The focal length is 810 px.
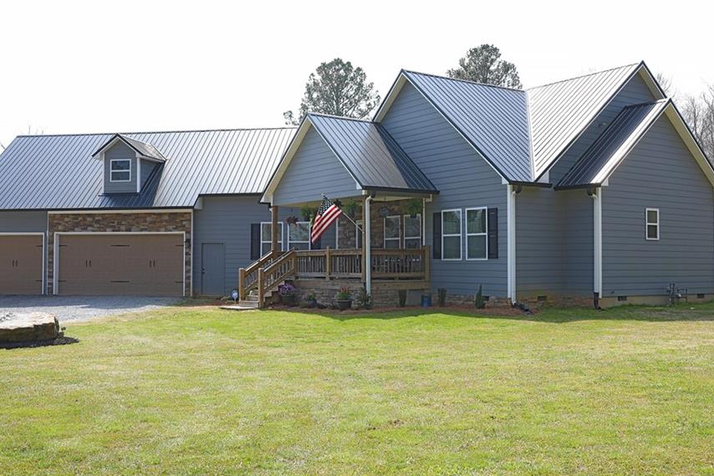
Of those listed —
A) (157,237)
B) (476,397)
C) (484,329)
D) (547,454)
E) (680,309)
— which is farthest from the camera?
(157,237)

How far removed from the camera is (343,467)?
20.2ft

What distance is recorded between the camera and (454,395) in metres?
8.76

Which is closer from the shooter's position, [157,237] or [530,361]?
[530,361]

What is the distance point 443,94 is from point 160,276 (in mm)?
11559

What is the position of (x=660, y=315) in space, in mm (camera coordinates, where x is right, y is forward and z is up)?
(6849, 18324, -1757)

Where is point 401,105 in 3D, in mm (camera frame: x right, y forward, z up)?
(1303, 23528, 3851)

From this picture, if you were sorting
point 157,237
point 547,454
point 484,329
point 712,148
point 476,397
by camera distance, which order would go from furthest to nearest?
point 712,148 > point 157,237 > point 484,329 > point 476,397 > point 547,454

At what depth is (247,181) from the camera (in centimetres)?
2728

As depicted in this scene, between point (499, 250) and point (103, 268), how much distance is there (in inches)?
576

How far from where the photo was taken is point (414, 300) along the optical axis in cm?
2165

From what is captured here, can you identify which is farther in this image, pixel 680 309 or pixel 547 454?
pixel 680 309

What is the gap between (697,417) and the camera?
7562mm

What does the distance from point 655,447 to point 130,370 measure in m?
6.90

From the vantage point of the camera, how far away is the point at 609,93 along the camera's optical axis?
22081 mm

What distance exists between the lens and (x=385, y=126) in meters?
24.1

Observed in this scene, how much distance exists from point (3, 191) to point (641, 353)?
24.2m

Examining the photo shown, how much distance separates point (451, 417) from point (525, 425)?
717 millimetres

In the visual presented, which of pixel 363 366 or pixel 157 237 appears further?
pixel 157 237

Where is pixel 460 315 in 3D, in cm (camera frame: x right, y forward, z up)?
(231, 1813, -174)

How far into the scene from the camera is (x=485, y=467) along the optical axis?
6.12 metres

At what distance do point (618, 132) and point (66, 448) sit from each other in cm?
1805

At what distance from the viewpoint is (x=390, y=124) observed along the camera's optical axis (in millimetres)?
23915
